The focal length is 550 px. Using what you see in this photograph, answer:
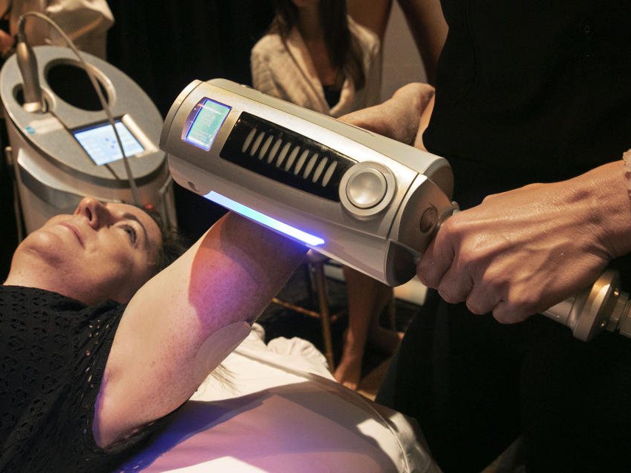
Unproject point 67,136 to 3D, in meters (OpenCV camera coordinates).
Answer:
(-0.71, -0.29, 1.57)

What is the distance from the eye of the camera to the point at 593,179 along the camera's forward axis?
53 cm

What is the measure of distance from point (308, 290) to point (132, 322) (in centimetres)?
196

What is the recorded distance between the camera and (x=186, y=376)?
0.74 m

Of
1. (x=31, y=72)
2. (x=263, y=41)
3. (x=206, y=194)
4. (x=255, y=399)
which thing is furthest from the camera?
(x=263, y=41)

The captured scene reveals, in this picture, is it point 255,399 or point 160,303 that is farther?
point 255,399

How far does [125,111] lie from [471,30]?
1.30 m

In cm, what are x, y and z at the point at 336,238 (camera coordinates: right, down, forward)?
(2, 0, 59)

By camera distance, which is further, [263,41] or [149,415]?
[263,41]

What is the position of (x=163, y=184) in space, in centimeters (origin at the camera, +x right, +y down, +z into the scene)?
(-48, -16, 172)

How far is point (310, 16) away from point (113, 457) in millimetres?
1824

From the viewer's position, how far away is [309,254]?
6.95 ft

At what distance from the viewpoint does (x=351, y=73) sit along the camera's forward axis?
85.7 inches

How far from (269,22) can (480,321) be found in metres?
2.69

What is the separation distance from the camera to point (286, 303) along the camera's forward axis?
2.57 meters

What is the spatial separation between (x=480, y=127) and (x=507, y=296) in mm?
306

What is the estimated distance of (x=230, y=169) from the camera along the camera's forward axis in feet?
2.05

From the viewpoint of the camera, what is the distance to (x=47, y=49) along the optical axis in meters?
1.68

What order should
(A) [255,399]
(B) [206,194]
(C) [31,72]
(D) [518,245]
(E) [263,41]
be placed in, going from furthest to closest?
(E) [263,41], (C) [31,72], (A) [255,399], (B) [206,194], (D) [518,245]

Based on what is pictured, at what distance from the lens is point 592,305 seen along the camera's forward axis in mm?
533

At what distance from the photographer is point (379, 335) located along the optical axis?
7.81 feet

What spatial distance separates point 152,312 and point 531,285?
490mm

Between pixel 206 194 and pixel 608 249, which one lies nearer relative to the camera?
pixel 608 249
